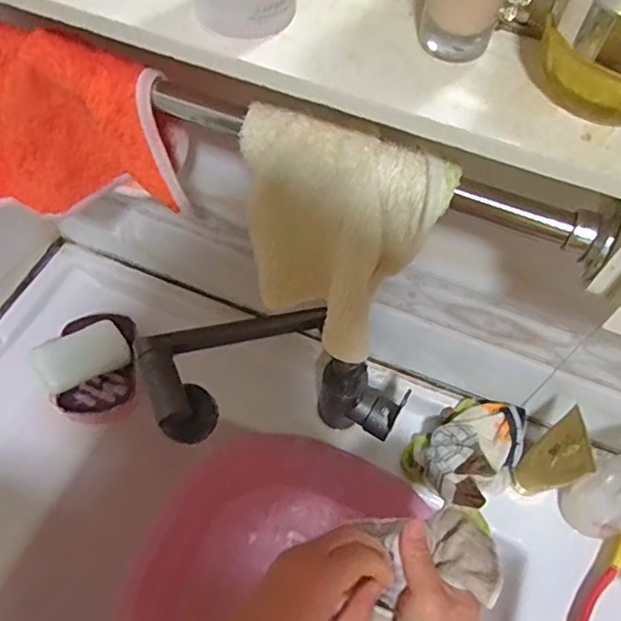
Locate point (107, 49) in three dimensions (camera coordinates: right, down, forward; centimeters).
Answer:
(-12.1, -15.5, 33.6)

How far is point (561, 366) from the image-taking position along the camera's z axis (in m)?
0.549

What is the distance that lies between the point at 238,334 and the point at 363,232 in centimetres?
22.2

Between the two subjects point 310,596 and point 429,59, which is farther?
point 310,596

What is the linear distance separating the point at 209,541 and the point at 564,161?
59.0 centimetres

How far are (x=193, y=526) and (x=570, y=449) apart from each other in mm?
421

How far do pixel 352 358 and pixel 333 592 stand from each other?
0.148 m

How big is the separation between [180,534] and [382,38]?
575 millimetres

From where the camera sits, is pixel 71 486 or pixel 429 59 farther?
pixel 71 486

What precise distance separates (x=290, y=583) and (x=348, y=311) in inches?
6.87

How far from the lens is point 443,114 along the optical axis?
25.8 centimetres

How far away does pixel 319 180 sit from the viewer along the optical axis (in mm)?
323

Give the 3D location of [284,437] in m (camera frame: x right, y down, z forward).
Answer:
(-0.030, 0.151, 0.675)

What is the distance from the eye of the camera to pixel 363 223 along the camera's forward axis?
324 mm

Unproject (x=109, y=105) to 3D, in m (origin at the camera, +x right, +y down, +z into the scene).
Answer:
(-0.123, -0.126, 0.347)

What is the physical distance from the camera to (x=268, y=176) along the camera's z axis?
1.101ft

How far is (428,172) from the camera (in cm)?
30.5

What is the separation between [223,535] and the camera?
67.6 cm

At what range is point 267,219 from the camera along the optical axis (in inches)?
14.42

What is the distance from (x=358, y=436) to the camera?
69.0 centimetres

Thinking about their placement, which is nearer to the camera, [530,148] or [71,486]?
[530,148]

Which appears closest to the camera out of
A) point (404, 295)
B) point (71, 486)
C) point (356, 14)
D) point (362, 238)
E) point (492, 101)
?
point (492, 101)

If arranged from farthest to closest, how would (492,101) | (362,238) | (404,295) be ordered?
(404,295) → (362,238) → (492,101)
